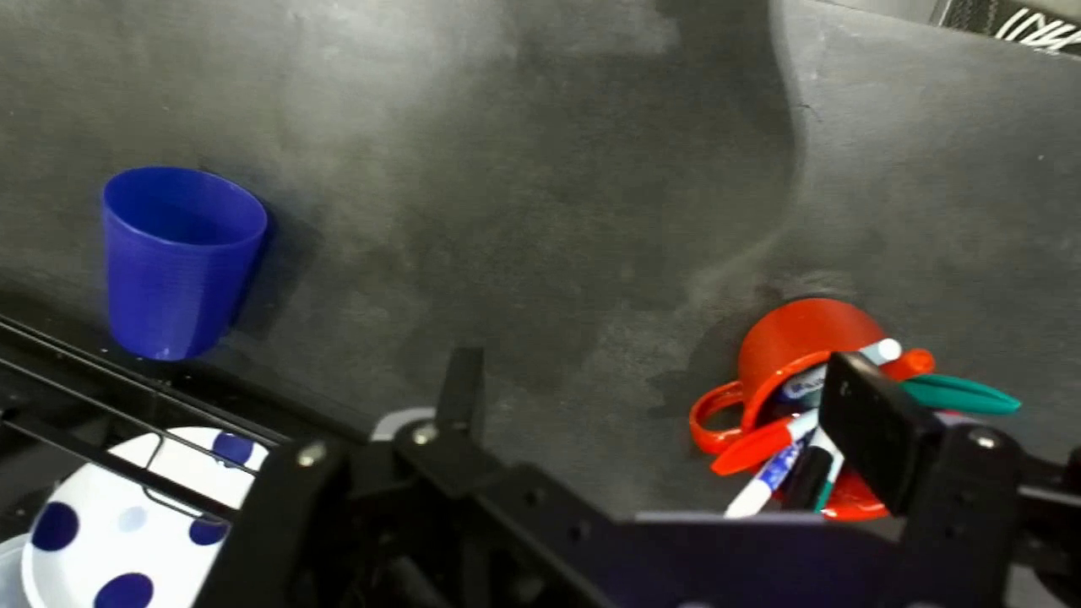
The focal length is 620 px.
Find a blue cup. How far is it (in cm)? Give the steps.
Pixel: (186, 220)
Edge pixels: (184, 169), (184, 358)
Size in the image = 358 - 169 = 189 px
Actual size: about 11.8 cm
Distance from the camera = focal length * actual size / size in the image = 620 * 11.8 / 189 = 38.7 cm
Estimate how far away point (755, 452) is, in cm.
27.7
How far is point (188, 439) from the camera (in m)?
0.407
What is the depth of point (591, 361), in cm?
38.4
